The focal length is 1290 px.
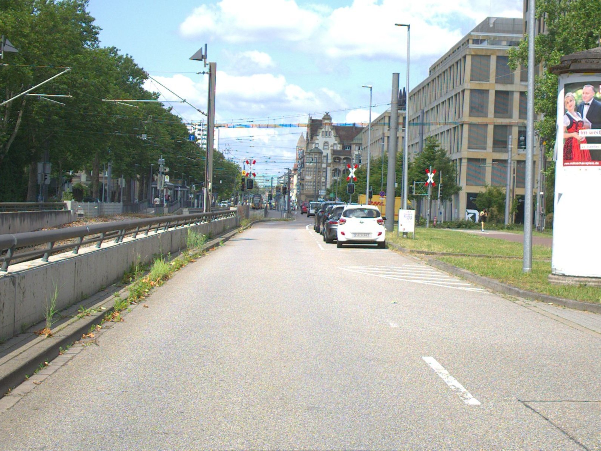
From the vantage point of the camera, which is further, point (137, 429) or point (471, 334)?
point (471, 334)

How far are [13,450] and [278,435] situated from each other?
179 centimetres

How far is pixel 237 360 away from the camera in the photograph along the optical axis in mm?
12913

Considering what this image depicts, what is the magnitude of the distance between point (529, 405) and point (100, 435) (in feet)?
11.7

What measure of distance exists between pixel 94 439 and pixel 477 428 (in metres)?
2.72

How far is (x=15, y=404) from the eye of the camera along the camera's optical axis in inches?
392

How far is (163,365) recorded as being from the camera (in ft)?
40.8

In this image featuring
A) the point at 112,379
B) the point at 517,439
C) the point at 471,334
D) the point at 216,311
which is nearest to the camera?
the point at 517,439

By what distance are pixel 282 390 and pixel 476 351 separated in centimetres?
375

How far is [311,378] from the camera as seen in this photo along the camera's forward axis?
38.1ft

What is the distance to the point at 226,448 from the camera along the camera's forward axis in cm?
827

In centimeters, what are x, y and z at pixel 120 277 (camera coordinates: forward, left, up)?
(2035, 285, -81)

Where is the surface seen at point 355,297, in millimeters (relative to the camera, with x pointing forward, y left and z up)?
(21819, -930, -1208)

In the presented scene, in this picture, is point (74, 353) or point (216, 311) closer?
point (74, 353)

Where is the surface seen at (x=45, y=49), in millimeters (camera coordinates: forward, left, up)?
(79757, 15800, 10829)

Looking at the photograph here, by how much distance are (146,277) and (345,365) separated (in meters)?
11.1

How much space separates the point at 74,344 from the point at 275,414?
393cm

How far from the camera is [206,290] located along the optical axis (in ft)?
74.3

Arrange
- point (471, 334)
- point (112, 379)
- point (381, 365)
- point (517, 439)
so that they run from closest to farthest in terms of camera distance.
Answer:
1. point (517, 439)
2. point (112, 379)
3. point (381, 365)
4. point (471, 334)

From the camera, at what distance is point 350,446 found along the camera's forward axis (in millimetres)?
8517

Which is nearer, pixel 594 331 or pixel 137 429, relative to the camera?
pixel 137 429

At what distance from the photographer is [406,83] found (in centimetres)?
6477

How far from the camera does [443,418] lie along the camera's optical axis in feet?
31.3
